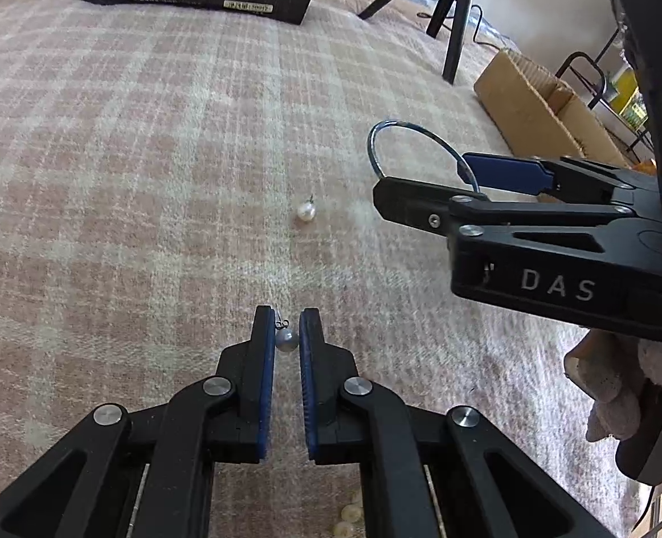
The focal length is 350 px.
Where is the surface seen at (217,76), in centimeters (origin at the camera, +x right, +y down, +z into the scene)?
(-7.3, -12.8, 19.9)

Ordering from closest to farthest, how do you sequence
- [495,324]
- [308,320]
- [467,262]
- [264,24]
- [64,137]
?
1. [467,262]
2. [308,320]
3. [64,137]
4. [495,324]
5. [264,24]

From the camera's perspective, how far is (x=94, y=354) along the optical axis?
109mm

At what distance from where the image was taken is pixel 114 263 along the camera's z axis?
126mm

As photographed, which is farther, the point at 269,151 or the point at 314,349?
the point at 269,151

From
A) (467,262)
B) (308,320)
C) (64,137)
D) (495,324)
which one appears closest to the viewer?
(467,262)

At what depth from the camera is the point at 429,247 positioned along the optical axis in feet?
0.629

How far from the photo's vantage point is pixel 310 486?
120mm

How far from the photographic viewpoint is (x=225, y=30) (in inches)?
9.09

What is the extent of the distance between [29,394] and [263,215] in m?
0.133

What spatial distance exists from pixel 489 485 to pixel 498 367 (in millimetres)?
134

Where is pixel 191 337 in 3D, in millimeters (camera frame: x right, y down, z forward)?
(-53, 28, 128)

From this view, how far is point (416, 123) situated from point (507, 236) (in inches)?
7.67

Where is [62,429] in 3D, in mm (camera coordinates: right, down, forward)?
(-95, 64, 92)

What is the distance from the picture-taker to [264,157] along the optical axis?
180 millimetres

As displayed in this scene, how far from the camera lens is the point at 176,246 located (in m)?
0.140

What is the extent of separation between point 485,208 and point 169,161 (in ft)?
0.476

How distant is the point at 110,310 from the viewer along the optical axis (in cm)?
11.8

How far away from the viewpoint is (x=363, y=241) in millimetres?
177

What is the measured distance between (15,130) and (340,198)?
0.634ft

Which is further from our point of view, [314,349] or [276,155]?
[276,155]

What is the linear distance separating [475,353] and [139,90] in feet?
0.806

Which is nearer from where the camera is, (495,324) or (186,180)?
(186,180)
